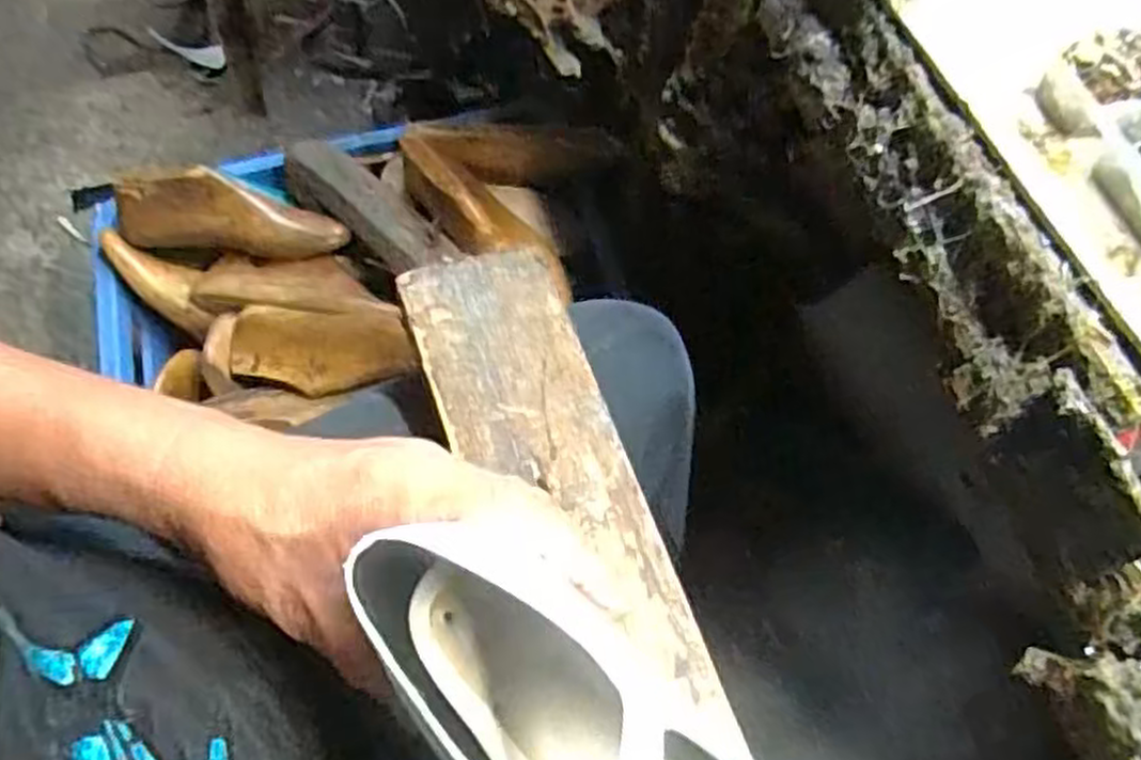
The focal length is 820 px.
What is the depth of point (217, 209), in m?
0.79
